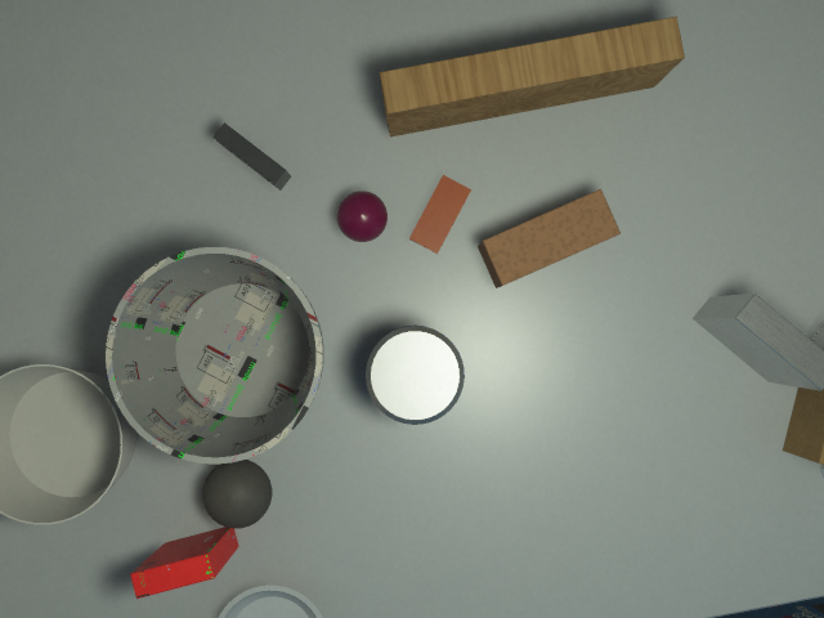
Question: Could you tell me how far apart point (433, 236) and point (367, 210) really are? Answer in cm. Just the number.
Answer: 7

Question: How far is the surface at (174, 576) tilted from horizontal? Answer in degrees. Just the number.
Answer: 0

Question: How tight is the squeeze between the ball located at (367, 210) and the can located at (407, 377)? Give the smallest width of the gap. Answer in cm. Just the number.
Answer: 8

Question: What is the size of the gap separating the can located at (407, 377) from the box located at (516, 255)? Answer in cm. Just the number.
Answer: 6

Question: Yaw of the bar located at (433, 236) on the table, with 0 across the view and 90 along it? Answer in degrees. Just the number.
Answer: 62

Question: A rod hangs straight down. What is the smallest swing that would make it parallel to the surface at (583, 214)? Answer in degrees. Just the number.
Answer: 90

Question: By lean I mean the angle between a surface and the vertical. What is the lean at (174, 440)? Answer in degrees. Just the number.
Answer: 4

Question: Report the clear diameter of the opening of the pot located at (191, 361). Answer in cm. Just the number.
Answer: 15

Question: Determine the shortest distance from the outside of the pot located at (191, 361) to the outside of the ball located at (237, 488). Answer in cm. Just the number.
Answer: 2

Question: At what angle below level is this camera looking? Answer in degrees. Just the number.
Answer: 89

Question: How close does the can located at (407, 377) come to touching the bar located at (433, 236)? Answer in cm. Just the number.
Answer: 6

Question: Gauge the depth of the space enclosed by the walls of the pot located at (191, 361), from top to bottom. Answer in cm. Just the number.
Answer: 12

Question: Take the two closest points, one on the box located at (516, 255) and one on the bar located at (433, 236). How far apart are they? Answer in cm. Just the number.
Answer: 3

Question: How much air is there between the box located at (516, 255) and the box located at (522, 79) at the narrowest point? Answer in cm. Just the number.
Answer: 8

